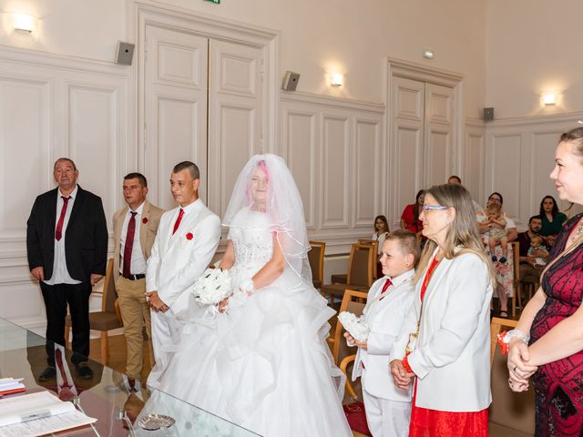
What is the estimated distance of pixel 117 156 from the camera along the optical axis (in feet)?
21.2

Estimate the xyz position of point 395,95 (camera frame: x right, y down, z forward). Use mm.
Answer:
(1577, -1866, 9492)

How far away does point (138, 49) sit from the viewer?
657 centimetres

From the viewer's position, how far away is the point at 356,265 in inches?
287

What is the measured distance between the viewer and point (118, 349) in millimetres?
6180

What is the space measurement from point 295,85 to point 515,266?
372cm

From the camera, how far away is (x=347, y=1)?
341 inches

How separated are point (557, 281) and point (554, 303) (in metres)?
0.09

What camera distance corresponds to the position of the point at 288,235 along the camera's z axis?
11.9ft

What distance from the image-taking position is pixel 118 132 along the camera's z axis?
6484 millimetres

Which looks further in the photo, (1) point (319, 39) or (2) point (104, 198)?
(1) point (319, 39)

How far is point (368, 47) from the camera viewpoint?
8.99 m

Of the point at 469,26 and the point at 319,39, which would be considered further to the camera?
the point at 469,26

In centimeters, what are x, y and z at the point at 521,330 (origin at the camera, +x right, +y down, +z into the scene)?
(80, 39, 220)

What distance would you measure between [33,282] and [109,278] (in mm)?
912

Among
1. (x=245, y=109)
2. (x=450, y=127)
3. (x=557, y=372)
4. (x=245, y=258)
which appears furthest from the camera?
(x=450, y=127)

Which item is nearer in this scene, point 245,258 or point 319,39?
point 245,258

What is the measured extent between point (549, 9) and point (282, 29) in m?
5.00

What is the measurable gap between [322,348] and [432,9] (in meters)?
7.88

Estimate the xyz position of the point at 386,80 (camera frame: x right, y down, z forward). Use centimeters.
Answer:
(140, -203, 923)

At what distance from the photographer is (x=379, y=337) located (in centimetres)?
303

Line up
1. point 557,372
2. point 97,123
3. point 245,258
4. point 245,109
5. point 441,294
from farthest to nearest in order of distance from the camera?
point 245,109, point 97,123, point 245,258, point 441,294, point 557,372

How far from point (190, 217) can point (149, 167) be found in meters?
2.35
